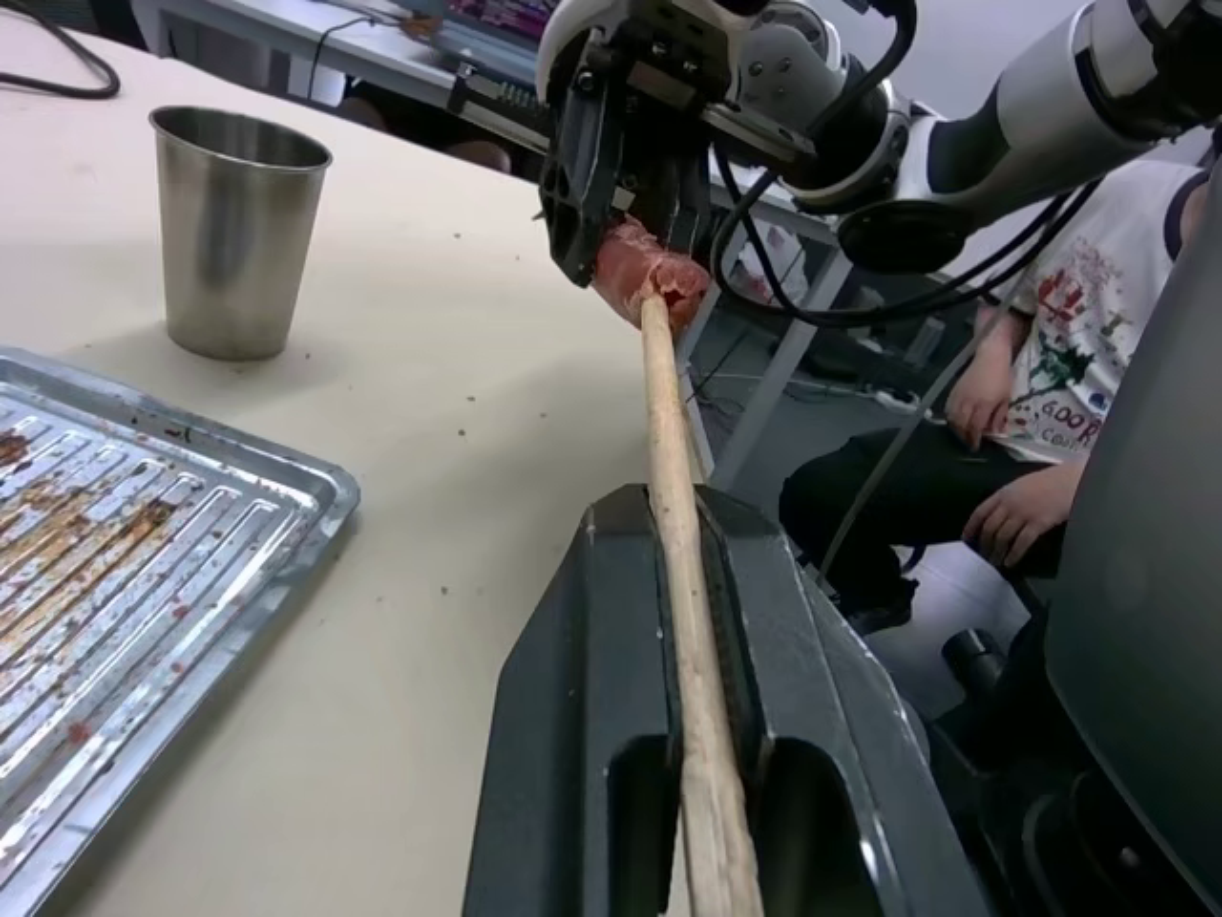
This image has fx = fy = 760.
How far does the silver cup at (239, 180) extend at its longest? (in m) 0.096 metres
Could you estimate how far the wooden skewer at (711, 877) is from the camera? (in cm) 5.7 centimetres
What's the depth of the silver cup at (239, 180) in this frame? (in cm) 27.7 centimetres
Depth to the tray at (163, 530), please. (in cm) 21.9 centimetres
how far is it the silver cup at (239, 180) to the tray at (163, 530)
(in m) 0.137 metres
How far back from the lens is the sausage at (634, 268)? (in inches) 7.5 inches
